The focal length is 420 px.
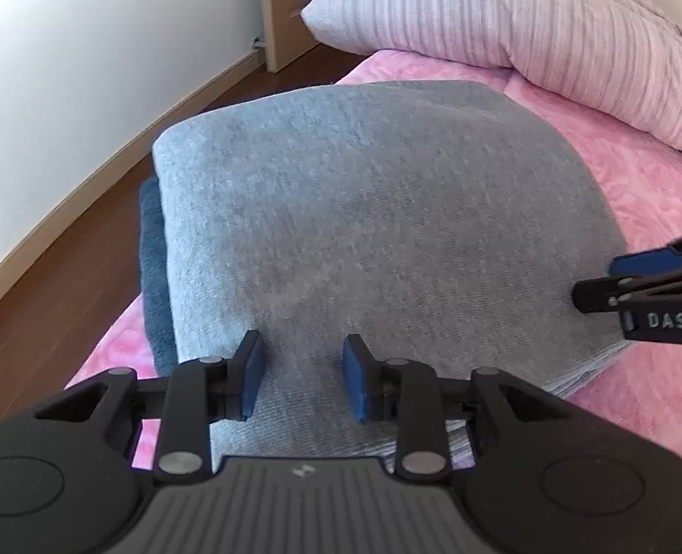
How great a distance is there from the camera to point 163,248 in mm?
259

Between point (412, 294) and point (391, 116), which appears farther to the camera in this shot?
point (391, 116)

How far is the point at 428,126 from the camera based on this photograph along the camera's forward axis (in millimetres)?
267

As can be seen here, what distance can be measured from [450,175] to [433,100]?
0.097 metres

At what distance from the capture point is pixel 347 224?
0.212 metres

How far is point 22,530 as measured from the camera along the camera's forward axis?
0.037m

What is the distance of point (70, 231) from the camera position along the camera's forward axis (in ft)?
3.471

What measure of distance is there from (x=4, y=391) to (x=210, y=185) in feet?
3.226

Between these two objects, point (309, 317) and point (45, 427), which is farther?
point (309, 317)

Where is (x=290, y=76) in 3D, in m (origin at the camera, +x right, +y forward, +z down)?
(-0.194, 1.536, -0.806)

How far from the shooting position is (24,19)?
0.632 metres

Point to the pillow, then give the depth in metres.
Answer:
(538, 18), 0.394 metres

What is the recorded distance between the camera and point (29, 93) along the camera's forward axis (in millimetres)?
758

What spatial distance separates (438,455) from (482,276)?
0.149 meters

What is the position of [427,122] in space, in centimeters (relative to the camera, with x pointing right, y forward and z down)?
(6.1, 26.9, -10.5)

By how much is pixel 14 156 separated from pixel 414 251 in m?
1.098

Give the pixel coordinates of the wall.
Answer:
(9, 57)

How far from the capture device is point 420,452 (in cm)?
6.8

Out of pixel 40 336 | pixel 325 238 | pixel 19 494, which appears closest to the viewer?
pixel 19 494
